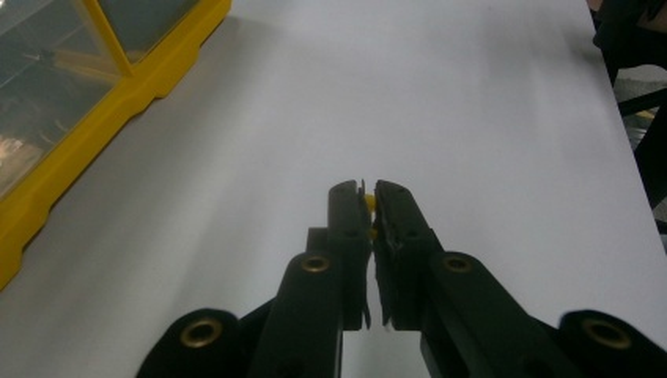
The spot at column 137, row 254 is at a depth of 0.186 m.
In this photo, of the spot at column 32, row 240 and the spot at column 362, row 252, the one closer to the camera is the spot at column 362, row 252.
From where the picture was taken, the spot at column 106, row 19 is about 0.201 m away.
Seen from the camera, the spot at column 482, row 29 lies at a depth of 0.342 m.
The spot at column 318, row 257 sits 0.074 m from the camera.
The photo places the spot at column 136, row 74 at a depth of 0.233 m.
